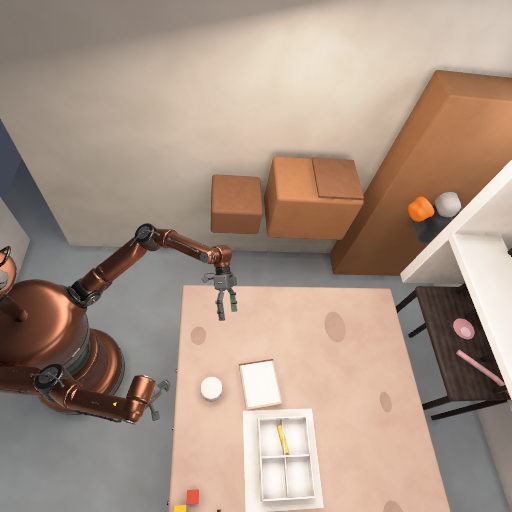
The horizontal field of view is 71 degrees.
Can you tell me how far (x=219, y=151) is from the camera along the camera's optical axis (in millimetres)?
2123

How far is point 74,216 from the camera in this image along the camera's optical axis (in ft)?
8.427

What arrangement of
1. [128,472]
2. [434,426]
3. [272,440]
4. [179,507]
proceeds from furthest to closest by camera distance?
[434,426]
[128,472]
[272,440]
[179,507]

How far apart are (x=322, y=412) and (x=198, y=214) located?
1.554m

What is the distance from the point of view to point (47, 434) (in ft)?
7.195

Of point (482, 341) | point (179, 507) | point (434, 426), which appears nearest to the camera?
point (179, 507)

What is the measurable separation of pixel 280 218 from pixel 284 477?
1297mm

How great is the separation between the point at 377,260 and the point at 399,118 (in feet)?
4.011

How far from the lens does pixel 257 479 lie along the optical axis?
5.178 feet

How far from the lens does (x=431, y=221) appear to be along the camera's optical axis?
2265mm

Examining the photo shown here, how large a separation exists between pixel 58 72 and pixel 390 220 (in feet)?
6.793

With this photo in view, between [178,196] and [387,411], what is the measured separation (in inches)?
70.38

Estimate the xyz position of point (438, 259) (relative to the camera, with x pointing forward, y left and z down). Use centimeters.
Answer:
(198.9, -100.6, 1.9)

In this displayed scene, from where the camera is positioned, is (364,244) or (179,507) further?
(364,244)

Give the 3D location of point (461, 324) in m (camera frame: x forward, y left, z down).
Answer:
(2.008, -1.143, 0.381)

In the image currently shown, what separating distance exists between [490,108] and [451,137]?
199mm

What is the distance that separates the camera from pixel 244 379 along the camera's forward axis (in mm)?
1778

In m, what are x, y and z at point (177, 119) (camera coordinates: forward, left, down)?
(1.921, 0.418, -0.726)

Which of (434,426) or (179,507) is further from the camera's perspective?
(434,426)

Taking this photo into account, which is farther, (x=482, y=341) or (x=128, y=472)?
(x=128, y=472)

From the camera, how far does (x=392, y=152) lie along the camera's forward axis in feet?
6.992

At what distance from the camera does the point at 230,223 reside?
2.147m

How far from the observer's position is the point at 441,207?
2.218m
